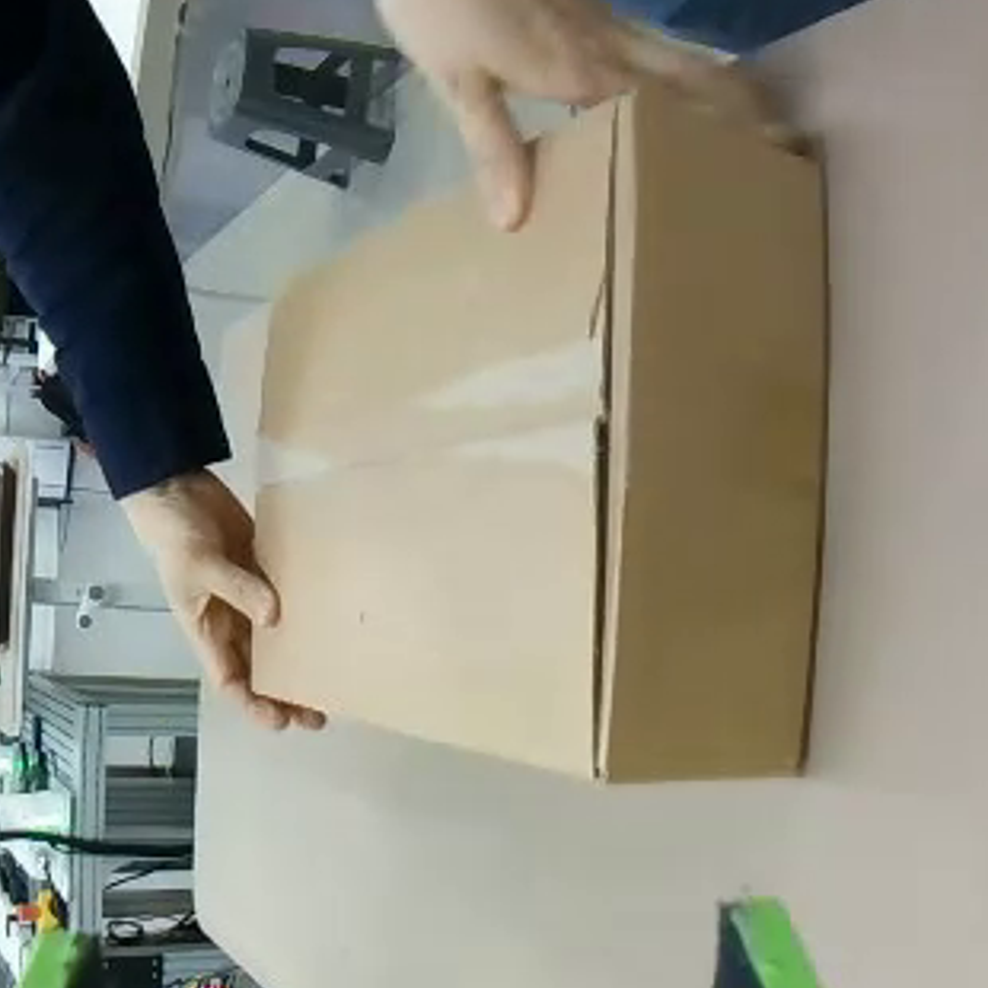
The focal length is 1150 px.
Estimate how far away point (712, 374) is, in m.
0.390
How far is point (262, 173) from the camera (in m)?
3.445
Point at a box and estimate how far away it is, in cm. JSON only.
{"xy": [568, 498], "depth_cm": 38.9}
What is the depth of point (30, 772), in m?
2.617
